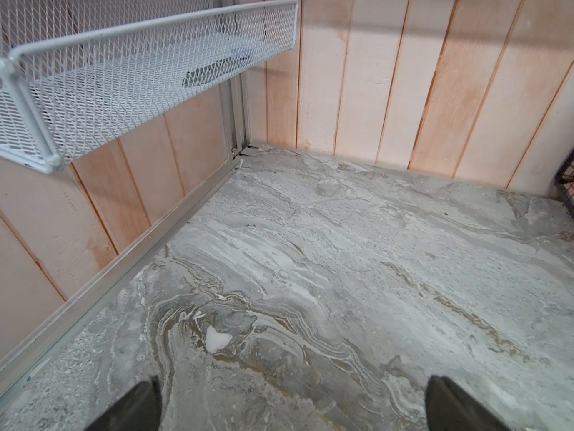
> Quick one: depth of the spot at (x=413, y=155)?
0.423 meters
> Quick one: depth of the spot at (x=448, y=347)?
0.205 meters
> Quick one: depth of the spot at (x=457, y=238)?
0.296 meters
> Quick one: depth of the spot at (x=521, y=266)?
0.263 meters
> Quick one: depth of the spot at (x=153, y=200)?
0.379 meters
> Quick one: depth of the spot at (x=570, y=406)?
0.173 meters
